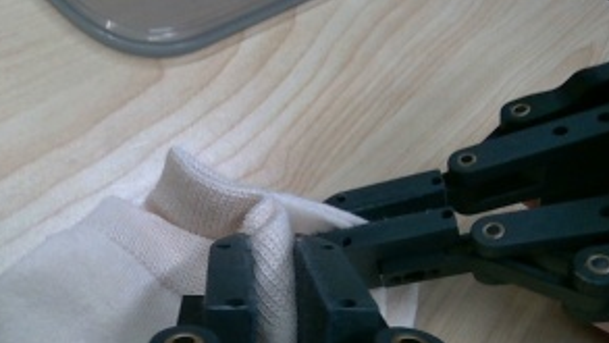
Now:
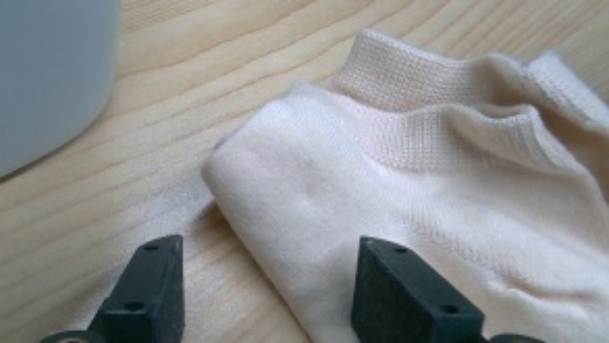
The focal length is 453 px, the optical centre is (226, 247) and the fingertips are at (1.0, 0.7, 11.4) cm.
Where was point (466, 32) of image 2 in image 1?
[301, 113]
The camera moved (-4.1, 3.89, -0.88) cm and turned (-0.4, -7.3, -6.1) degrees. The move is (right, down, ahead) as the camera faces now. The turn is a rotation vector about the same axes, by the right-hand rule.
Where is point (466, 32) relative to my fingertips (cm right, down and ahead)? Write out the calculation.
In image 1: (301, 113)
Lens distortion: small
Without the rotation = (301, 113) rotated by (0.4, 7.3, 6.1) degrees = (377, 117)
Parallax in x = 377 - 466 = -89 px
Pixels from centre = 377 - 226 = 151 px
Depth = (focal length · move right - pixels from centre · move ahead) / parallax = (453 · (-4.1) - 151 · (-0.88)) / (-89) = (-1857.3 - (-132.88)) / (-89) = -1724.42 / (-89) = 19.4 cm
Right of the camera ≈ 10.4 cm
Down from the camera ≈ -9.4 cm
From the fingertips = (right, down, depth) - fingertips = (10.4, -9.4, 19.4) - (1.0, 0.7, 11.4) = (9.4, -10.1, 8.0) cm
Between the fingers? no
